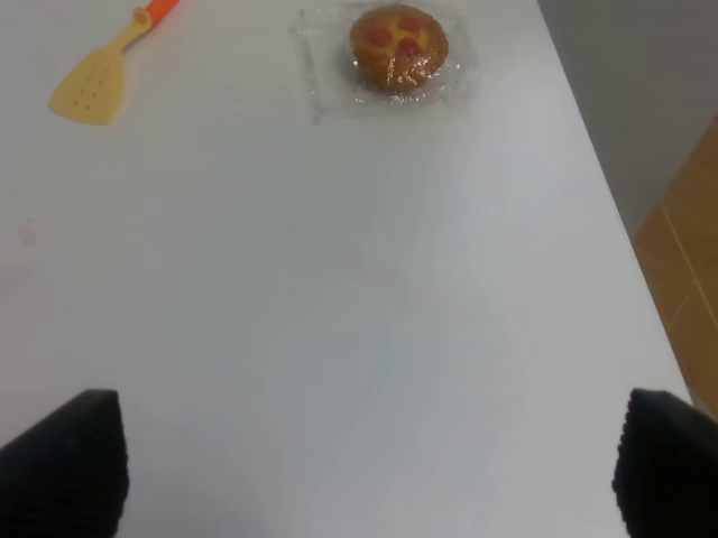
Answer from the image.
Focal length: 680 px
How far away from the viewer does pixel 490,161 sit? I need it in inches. roughly 19.4 in
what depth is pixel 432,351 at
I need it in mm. roughly 404 mm
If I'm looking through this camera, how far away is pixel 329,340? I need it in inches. roughly 15.9 in
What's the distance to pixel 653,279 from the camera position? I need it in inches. roughly 57.0 in
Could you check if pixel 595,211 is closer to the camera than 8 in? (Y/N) N
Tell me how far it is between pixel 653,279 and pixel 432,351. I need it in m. roughly 1.191 m
